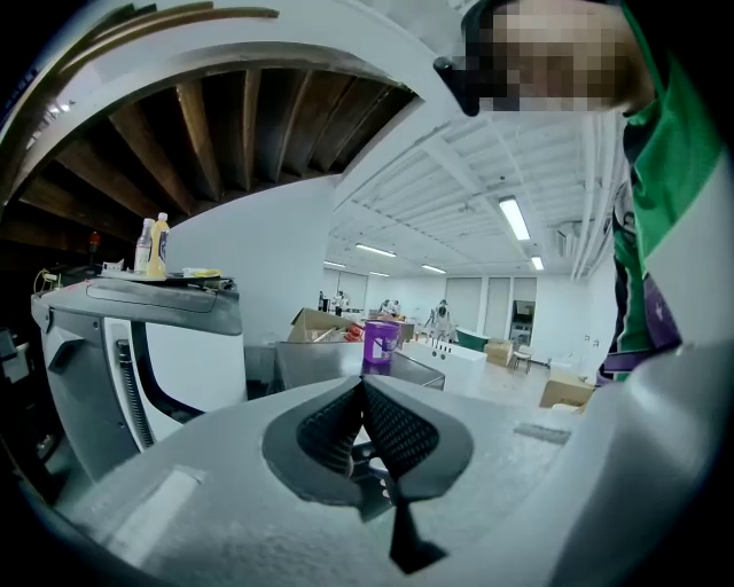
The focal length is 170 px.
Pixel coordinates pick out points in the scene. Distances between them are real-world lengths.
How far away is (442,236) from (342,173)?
2.510 m

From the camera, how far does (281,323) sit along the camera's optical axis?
1.642 meters

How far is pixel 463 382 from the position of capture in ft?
8.051

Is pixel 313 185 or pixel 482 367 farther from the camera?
pixel 482 367

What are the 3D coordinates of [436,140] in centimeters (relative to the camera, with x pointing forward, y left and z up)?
(113.2, -62.5, 127.3)

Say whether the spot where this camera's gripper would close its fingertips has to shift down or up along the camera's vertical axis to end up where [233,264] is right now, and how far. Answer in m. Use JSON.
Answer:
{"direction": "up", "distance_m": 0.285}

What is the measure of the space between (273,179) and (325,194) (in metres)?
0.591

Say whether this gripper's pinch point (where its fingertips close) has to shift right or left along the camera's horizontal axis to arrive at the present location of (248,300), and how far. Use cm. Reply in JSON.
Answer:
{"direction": "left", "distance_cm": 107.0}

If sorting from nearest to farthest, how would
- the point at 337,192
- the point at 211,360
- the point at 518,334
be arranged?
the point at 211,360 < the point at 337,192 < the point at 518,334

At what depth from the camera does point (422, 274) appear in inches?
223.08

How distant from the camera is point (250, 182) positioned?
3.972ft

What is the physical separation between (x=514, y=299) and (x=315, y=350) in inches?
243.18

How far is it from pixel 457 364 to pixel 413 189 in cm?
284.4

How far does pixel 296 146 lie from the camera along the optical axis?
1109 mm

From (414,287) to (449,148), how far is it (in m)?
4.908

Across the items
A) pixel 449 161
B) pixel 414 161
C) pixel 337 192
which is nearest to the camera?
pixel 449 161

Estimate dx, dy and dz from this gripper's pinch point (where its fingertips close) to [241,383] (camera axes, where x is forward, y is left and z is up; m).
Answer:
(0.353, 0.409, -0.257)

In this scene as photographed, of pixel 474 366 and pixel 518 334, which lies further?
pixel 518 334

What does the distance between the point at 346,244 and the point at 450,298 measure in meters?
3.777

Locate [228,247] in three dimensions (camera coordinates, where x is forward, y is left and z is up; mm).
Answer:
(1296, 1192, 384)

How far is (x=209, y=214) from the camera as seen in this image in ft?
3.788

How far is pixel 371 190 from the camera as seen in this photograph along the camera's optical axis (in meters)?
2.283

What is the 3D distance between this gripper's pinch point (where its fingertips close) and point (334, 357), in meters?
0.676

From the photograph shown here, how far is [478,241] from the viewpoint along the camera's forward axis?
320.6cm

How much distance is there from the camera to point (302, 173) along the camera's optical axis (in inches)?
58.54

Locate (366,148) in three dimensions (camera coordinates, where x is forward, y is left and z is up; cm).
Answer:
(136.6, -3.5, 133.7)
